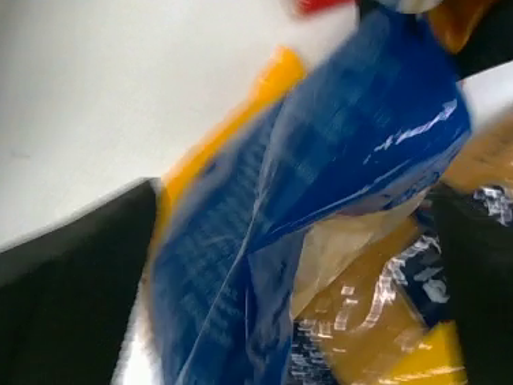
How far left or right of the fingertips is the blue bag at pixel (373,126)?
24 mm right
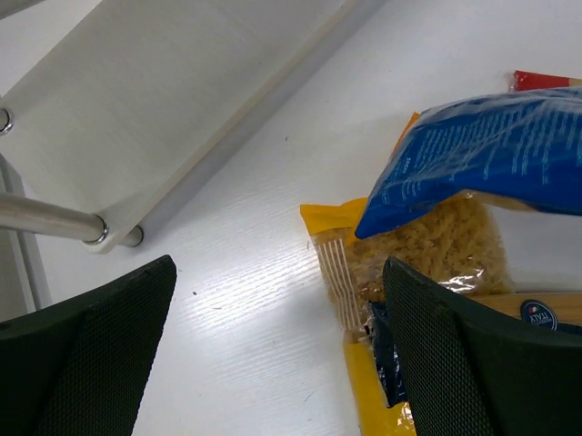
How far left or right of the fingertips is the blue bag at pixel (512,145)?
132 mm right
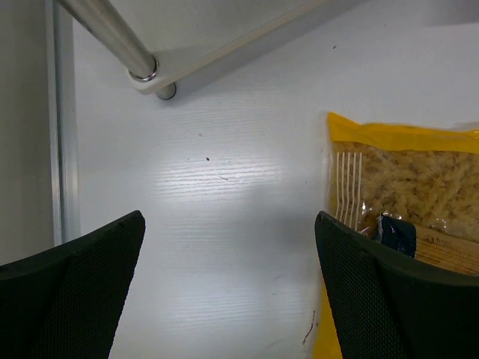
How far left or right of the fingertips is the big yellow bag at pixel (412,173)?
179 mm right
